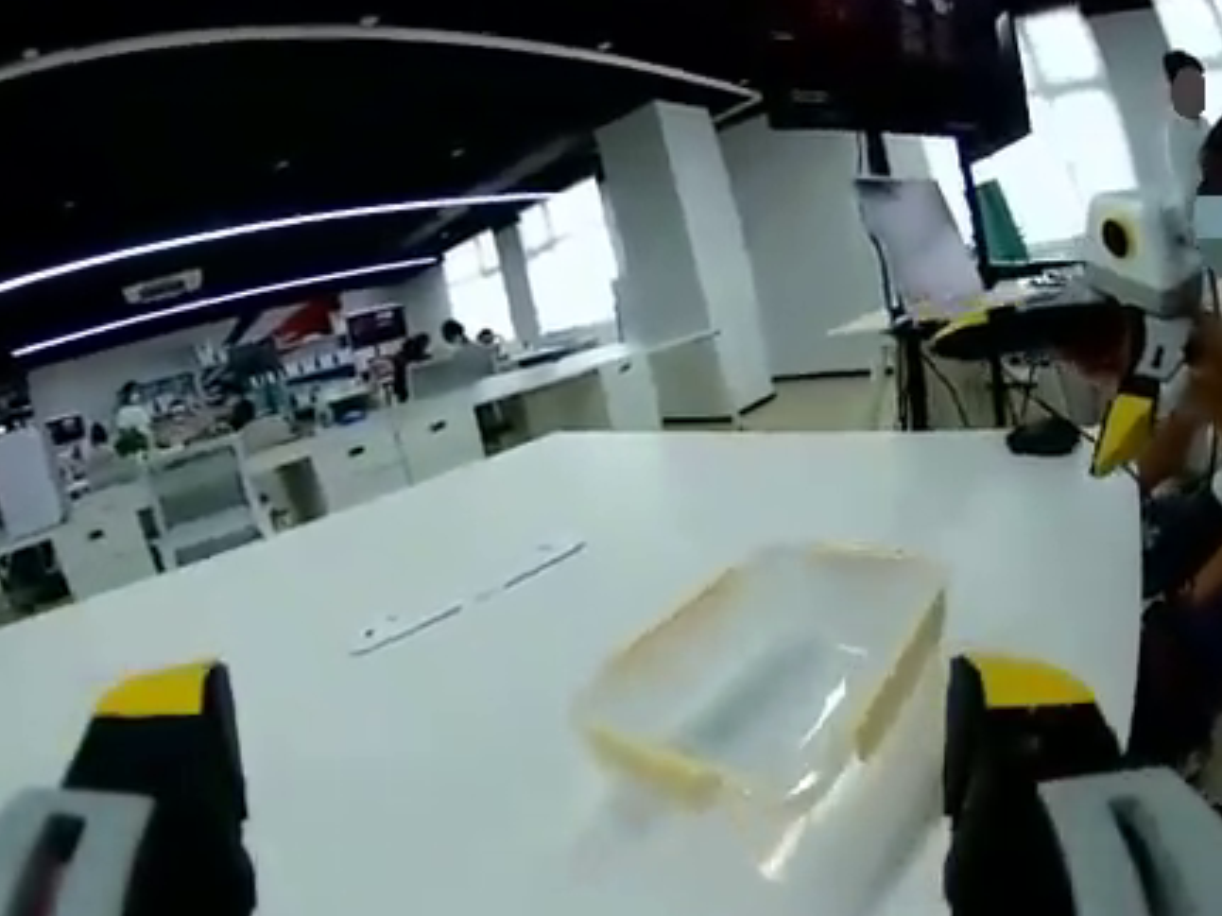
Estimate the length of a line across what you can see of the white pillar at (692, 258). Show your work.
Physical span ≈ 104.5 cm
Opposite edges: (621, 270), (747, 250)
Span in the image = √((747 - 621)² + (270 - 250)²) = 128 px
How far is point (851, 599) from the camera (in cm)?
34.7
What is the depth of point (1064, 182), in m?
3.12
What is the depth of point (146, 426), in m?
4.57
